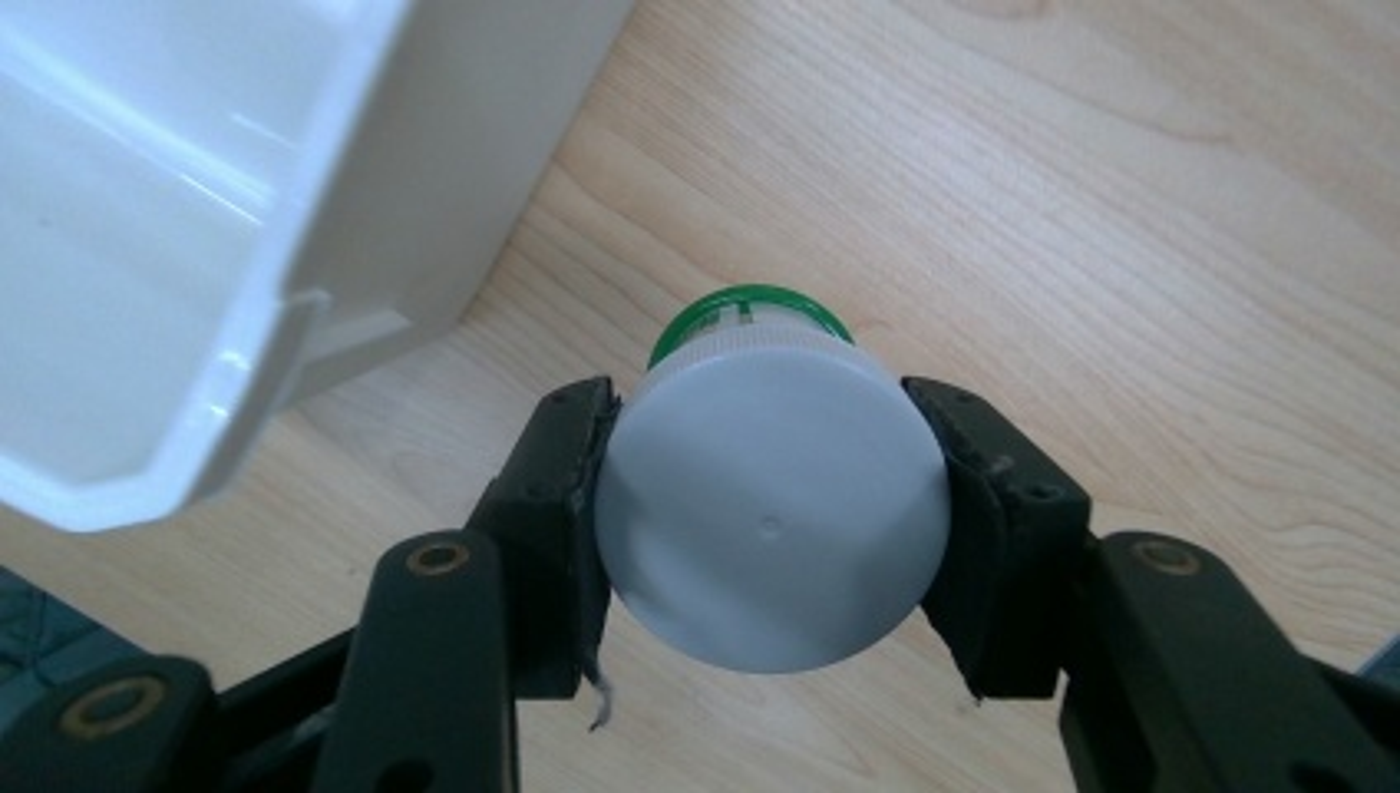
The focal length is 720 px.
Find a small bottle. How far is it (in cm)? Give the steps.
Location: (770, 507)
Opposite edges: (622, 411), (935, 574)
Span in the image = √((935 − 622)² + (574 − 411)²) = 353 px
Real span ≈ 4.1 cm
Distance = focal length × real span / span in the image = 720 × 4.1 / 353 = 8.4 cm
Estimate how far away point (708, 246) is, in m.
0.216
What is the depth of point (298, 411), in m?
0.239
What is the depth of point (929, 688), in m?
0.246
